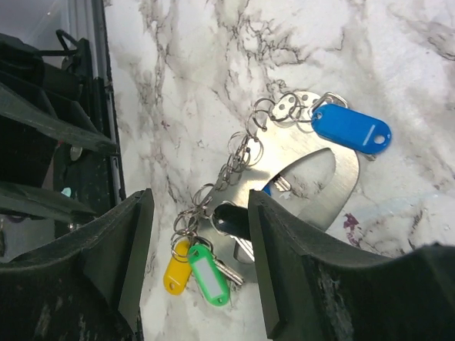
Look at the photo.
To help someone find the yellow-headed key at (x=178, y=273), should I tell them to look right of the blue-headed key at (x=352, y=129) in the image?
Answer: no
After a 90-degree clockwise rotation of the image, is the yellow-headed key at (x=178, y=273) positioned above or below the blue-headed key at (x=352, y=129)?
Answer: above
